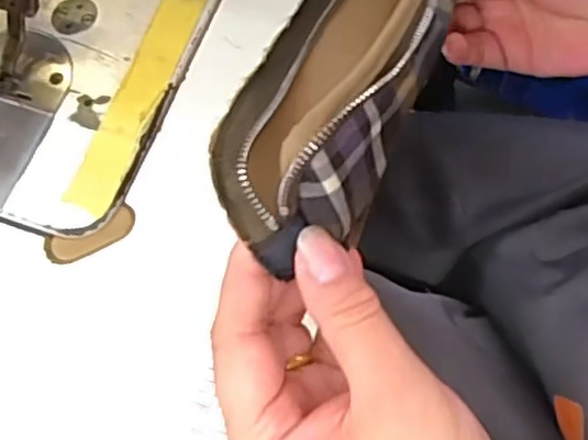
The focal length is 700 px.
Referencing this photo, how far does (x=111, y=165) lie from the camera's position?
35.2cm

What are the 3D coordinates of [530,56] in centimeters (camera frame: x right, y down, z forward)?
(12.0, -8.3, 34.0)

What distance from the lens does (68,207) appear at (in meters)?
0.347

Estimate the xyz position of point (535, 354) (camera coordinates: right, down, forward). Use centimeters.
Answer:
(13.2, 7.3, 38.0)

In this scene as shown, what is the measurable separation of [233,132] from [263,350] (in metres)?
0.072

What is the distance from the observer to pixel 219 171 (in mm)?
225

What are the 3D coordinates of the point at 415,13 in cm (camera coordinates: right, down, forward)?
(4.3, -7.3, 23.7)

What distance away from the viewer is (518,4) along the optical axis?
339 millimetres

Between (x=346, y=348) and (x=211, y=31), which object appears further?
(x=211, y=31)

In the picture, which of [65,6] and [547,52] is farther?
[65,6]

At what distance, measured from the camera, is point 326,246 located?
0.230 meters

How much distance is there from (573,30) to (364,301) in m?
0.189

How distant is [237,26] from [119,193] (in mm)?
109

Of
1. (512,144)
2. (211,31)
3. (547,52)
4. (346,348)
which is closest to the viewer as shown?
(346,348)

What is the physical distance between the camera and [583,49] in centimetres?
32.3

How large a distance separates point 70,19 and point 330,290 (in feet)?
0.807

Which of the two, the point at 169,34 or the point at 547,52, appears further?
the point at 169,34

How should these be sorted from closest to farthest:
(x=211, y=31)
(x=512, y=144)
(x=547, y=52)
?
(x=547, y=52) → (x=211, y=31) → (x=512, y=144)

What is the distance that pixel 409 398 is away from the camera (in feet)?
0.688

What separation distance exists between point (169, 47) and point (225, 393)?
211 mm

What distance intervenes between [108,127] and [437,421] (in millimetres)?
229

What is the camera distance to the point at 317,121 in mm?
209

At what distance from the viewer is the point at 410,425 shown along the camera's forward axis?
20.7 centimetres
